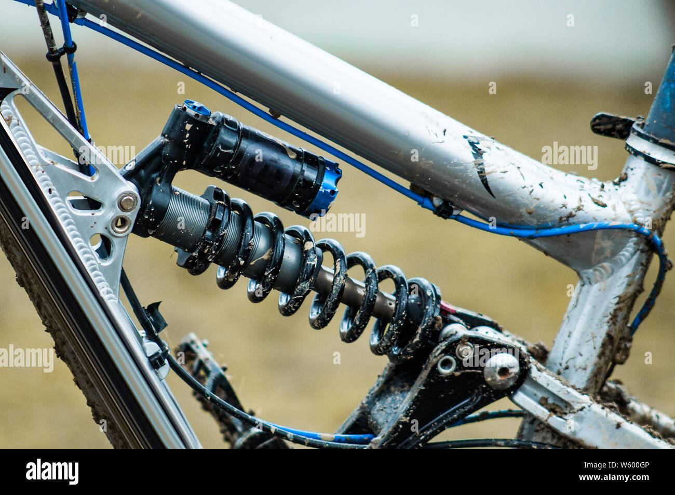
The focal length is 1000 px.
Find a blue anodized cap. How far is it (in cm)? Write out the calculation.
Location: (326, 190)
Endpoints: (316, 215), (337, 163)
Apparent size = sqrt((337 - 316)^2 + (215 - 163)^2) = 56 px
True size ≈ 3.5 cm
Distance from the camera = focal length * true size / apparent size = 1000 * 3.5 / 56 = 62.5 cm
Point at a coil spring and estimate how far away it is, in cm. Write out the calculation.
Location: (327, 305)
Endpoints: (226, 227), (432, 333)
Apparent size = sqrt((432 - 226)^2 + (333 - 227)^2) = 232 px
True size ≈ 15.4 cm
Distance from the camera = focal length * true size / apparent size = 1000 * 15.4 / 232 = 66.4 cm
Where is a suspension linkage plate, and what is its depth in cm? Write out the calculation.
Location: (439, 387)
Endpoints: (337, 432), (518, 347)
Apparent size = sqrt((518 - 337)^2 + (432 - 347)^2) = 200 px
True size ≈ 13.0 cm
Distance from the camera = focal length * true size / apparent size = 1000 * 13.0 / 200 = 65.0 cm
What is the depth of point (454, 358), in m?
0.646
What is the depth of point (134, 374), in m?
0.589
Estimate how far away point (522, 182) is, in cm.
63.9
